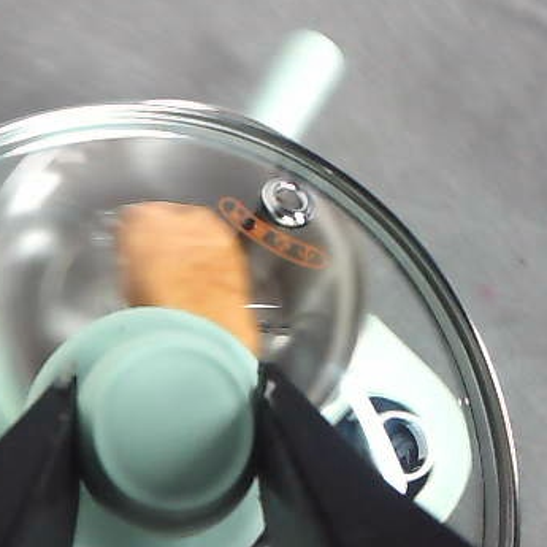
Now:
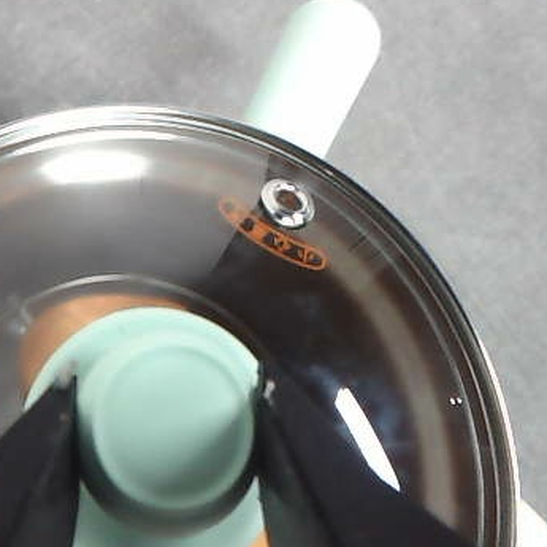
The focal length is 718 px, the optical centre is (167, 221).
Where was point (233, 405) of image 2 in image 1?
moved
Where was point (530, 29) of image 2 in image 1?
[469, 62]
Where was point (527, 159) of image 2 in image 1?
[459, 154]
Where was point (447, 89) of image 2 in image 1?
[404, 103]
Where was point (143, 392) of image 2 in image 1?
moved
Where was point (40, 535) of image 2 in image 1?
on the gripper
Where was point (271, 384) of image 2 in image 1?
on the gripper
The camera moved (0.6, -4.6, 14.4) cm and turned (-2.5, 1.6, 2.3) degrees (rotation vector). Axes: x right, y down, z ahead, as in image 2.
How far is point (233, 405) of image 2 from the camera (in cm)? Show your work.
Match in image 1: it moved, so can't triangulate
Depth by eye: about 11.1 cm
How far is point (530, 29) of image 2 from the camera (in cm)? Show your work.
Match in image 1: (469, 62)
Lens distortion: small
Without the rotation = (469, 62) rotated by (2.5, -1.6, -2.3) degrees = (442, 19)
Parallax in x = 442 - 530 = -88 px
Pixels from centre = 442 - 167 = 275 px
Depth = (focal length * move right - pixels from centre * move ahead) / parallax = (718 * 0.6 - 275 * 14.4) / (-88) = (430.8 - 3960) / (-88) = -3529.2 / (-88) = 40.1 cm
